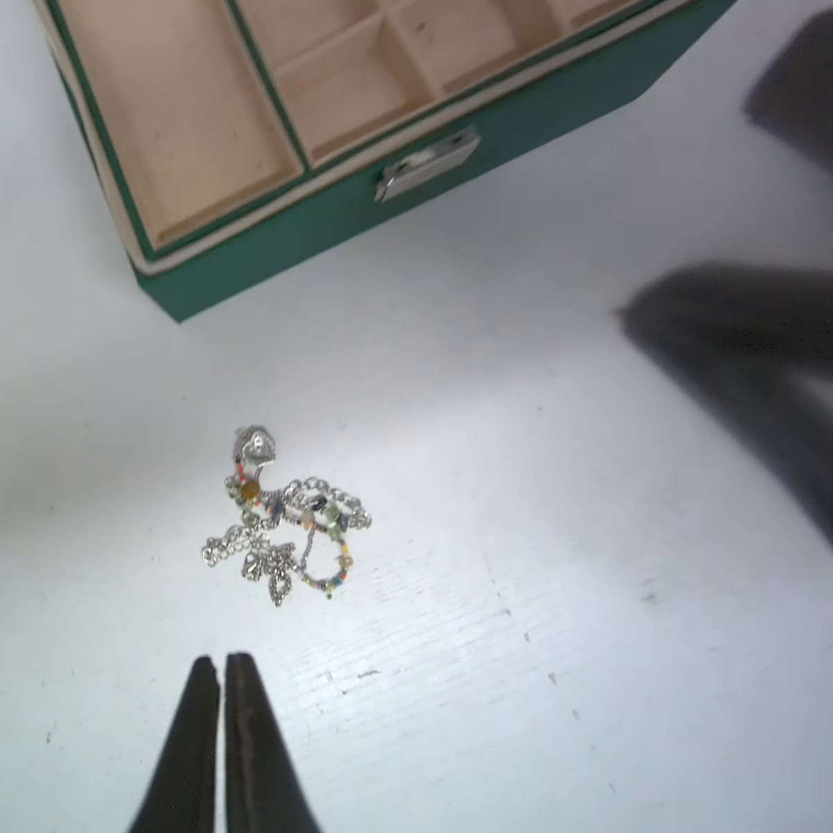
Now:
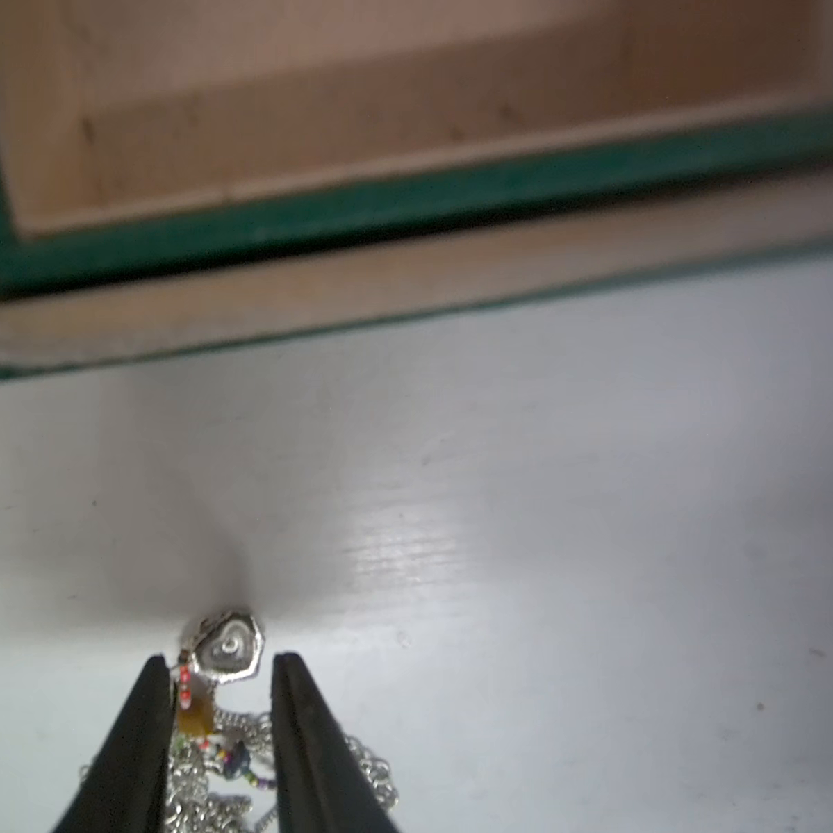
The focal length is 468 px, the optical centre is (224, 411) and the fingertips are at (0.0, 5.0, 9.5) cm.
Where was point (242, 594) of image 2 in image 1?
[259, 419]
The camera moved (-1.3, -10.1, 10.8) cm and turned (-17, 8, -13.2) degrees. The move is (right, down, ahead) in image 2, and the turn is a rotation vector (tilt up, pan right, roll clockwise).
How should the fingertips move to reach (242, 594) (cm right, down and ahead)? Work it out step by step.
Match in image 1: (259, 419)
Lens distortion: small
Corrected for the turn = (259, 419) rotated by (17, -8, 13.2) degrees = (207, 278)
Shift in y = 278 - 594 = -316 px
Pixels from centre = 278 - 411 = -133 px
Depth = (focal length × move down - pixels from centre × move ahead) / shift = (468 × (-10.1) - (-133) × 10.8) / (-316) = (-4726.8 - (-1436.4)) / (-316) = -3290.4 / (-316) = 10.4 cm
Right of the camera ≈ 0.4 cm
Down from the camera ≈ 3.8 cm
From the fingertips = (right, down, depth) - fingertips = (0.4, 3.8, 10.4) - (0.0, 5.0, 9.5) = (0.4, -1.2, 0.9) cm
Would the fingertips close on that exact spot? maybe
